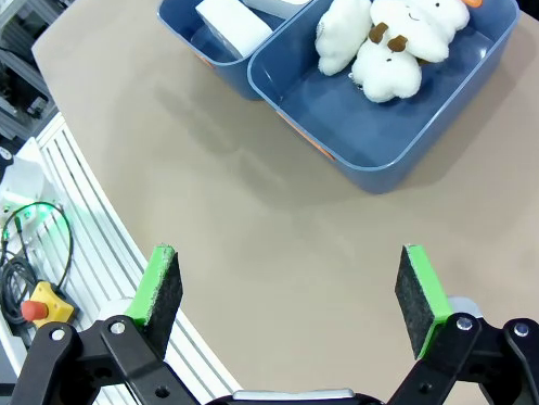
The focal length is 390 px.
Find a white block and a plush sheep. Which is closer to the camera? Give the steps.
White block: pixel (232, 22), depth: about 46.9 cm
Plush sheep: pixel (343, 29), depth: about 42.6 cm
Depths: 42.6 < 46.9
Closer: plush sheep
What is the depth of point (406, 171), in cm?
39.0
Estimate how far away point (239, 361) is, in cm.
38.7
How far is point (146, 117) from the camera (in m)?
0.561
